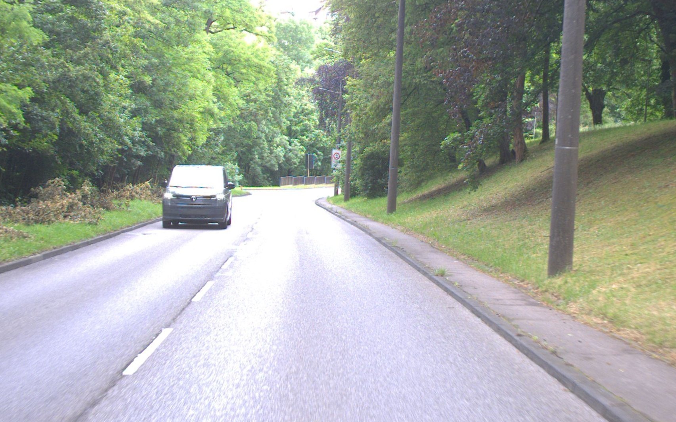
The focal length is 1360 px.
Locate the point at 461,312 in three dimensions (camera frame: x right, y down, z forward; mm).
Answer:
(1445, 1177, 15889)

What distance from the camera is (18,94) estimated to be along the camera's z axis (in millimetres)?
28043

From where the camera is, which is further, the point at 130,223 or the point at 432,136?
the point at 432,136

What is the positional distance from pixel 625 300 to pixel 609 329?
4.96 feet

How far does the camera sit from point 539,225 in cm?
2901

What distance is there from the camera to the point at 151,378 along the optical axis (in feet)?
33.4

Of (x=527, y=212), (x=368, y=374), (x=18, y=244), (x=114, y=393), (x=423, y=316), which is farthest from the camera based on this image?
(x=527, y=212)

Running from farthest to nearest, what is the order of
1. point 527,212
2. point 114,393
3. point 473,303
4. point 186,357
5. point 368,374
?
point 527,212
point 473,303
point 186,357
point 368,374
point 114,393

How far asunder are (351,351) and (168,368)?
198cm

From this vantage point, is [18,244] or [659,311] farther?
[18,244]

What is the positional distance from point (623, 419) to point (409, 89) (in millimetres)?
41098

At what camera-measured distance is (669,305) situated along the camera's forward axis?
45.9ft

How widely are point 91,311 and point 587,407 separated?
7.43 meters

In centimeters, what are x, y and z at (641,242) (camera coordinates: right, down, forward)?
(467, 48, 2092)

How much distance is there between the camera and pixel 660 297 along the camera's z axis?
14993 mm

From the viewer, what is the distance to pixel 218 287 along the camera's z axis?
1865cm

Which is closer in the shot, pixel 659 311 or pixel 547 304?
pixel 659 311

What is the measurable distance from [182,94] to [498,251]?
37.9 metres

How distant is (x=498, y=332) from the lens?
13.8m

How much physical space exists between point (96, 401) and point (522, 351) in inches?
177

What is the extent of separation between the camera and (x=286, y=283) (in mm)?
19734

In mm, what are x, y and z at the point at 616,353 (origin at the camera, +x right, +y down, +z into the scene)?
(2358, 1204, 11505)

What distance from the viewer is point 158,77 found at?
2363 inches
